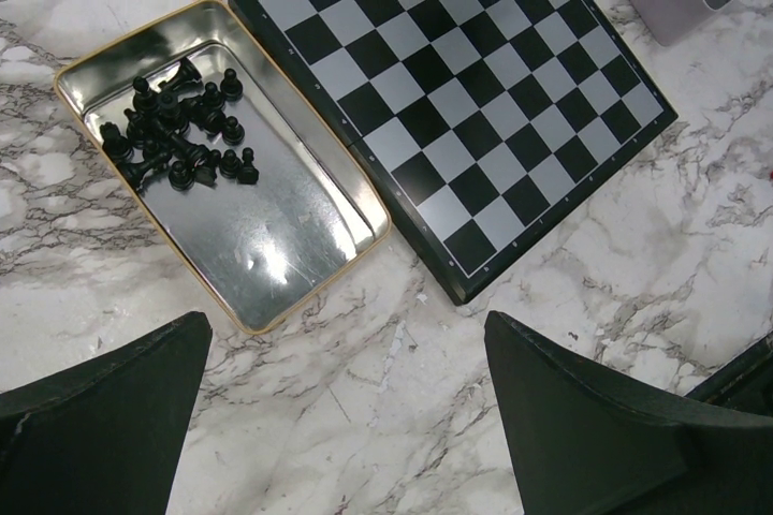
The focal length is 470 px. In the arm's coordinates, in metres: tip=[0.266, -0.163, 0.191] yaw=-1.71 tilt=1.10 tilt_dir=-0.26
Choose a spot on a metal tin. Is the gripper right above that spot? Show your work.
Metal tin: at (271, 236)
Going straight down, the gripper lands at: (293, 345)
Offset right in the image ~ -0.018 m
Offset up in the image ~ 0.074 m
Image right, in the arm's axes = (cos(yaw), sin(yaw)) = (cos(-1.71), sin(-1.71)) = (-0.139, -0.990)
Image up, in the arm's axes = (-sin(yaw), cos(yaw)) = (0.990, -0.139)
Move = offset right * image right + offset up * image up = -0.018 * (-0.139, -0.990) + 0.074 * (0.990, -0.139) = (0.076, 0.008) m
Goal = tip + move = (0.266, -0.163) + (0.076, 0.008) = (0.342, -0.155) m
Distance to move = sqrt(0.076**2 + 0.008**2) = 0.076 m
Lined up (within 0.02 m)? 0.076 >= 0.02, so no
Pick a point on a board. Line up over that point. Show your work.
Board: at (489, 99)
Going straight down, the gripper lands at: (293, 345)
Offset right in the image ~ 0.144 m
Offset up in the image ~ 0.194 m
Image right, in the arm's axes = (cos(yaw), sin(yaw)) = (cos(-1.71), sin(-1.71)) = (-0.139, -0.990)
Image up, in the arm's axes = (-sin(yaw), cos(yaw)) = (0.990, -0.139)
Move = offset right * image right + offset up * image up = 0.144 * (-0.139, -0.990) + 0.194 * (0.990, -0.139) = (0.172, -0.170) m
Goal = tip + move = (0.266, -0.163) + (0.172, -0.170) = (0.438, -0.333) m
Distance to move = sqrt(0.172**2 + (-0.170)**2) = 0.242 m
Lined up to begin with (within 0.02 m)? 0.242 >= 0.02, so no
